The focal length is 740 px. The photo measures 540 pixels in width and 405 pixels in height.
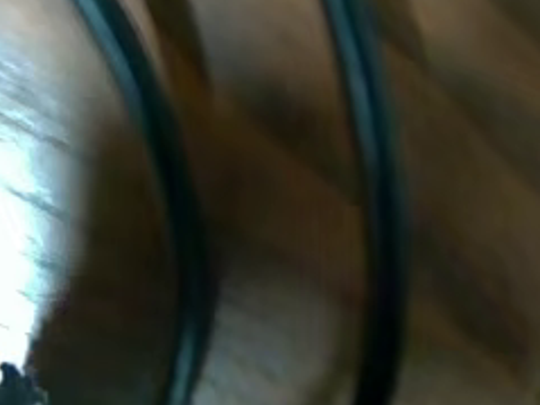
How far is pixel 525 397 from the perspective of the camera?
0.334 ft

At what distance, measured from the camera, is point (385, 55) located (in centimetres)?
8.9

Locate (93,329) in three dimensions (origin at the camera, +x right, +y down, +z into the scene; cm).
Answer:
(-2.3, 1.6, 9.6)

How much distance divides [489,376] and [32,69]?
72 millimetres

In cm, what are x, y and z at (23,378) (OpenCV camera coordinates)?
(-3.2, 2.3, 9.7)

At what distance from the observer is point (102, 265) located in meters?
0.09

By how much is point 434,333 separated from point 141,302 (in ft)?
0.13

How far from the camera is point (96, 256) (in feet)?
0.31

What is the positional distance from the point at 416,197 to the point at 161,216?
3.3cm

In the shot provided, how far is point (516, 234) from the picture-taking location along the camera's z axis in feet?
0.32

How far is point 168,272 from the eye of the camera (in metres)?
0.10

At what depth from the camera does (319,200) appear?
9.3cm

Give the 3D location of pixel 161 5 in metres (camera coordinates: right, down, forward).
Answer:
(-0.013, -0.023, 0.086)

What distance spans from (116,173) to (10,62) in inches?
0.71

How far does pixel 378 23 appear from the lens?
88 millimetres

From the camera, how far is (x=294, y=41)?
0.09 metres
